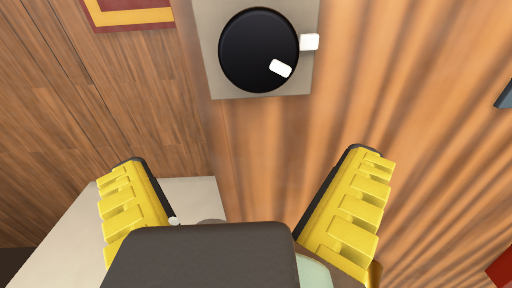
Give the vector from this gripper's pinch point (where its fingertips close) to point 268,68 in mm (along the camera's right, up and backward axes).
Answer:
(15, 71, -28)

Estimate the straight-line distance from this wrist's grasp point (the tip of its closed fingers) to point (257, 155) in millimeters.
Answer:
143

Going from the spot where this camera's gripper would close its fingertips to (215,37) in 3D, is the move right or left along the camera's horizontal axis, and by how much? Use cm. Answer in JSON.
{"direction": "left", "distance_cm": 2.8}

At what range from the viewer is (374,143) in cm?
26.1

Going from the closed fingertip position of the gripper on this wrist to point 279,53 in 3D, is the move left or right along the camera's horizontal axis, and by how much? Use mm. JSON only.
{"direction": "right", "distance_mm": 23}

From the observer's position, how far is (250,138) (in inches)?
10.04

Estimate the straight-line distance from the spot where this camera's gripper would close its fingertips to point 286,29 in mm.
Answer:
96

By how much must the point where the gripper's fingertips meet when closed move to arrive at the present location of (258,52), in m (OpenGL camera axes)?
(0.008, 0.080, -0.021)

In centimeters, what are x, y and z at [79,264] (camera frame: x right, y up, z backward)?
(-105.0, -71.7, -125.6)

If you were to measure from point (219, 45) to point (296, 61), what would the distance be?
2.22 inches

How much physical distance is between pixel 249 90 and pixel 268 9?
0.06 metres

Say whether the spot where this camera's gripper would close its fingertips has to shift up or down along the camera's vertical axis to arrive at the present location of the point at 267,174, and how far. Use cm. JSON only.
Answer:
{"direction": "down", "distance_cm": 2.7}

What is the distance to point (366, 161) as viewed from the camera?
0.10m

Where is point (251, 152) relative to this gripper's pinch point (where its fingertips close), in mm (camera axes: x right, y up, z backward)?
(0, 4, -140)

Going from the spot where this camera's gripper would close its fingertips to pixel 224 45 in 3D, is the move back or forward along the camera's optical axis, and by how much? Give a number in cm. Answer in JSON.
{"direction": "forward", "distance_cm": 1.8}

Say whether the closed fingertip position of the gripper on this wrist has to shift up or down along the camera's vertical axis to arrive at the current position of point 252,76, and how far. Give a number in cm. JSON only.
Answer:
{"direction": "up", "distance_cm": 6.7}

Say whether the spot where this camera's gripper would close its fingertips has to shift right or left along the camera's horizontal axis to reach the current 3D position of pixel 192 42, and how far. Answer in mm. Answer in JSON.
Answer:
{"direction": "left", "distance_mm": 51}

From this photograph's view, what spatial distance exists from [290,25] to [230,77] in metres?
0.06

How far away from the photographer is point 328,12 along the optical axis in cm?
17.5

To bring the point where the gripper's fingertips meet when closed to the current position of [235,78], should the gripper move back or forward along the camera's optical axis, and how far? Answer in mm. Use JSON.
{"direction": "forward", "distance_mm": 33}
